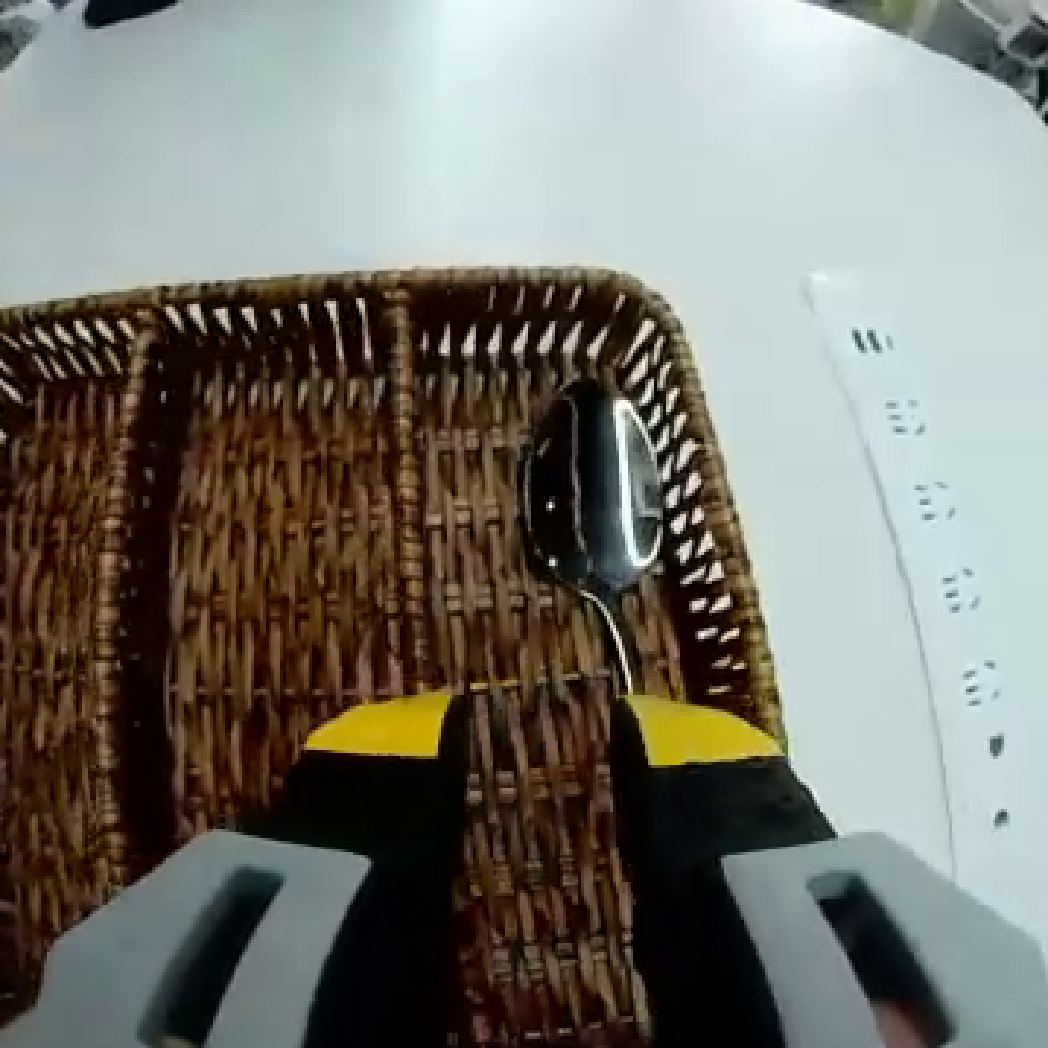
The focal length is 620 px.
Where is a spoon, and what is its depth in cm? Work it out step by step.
Position in the image: (588, 468)
Edges: (524, 537), (661, 537)
Apparent size = 661 - 524 = 137 px
Actual size ≈ 3.9 cm
Distance = focal length · actual size / apparent size = 620 · 3.9 / 137 = 17.6 cm
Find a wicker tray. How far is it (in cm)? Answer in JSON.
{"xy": [211, 515], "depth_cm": 17.5}
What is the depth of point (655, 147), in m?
0.308
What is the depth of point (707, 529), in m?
0.158
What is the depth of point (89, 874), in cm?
11.6
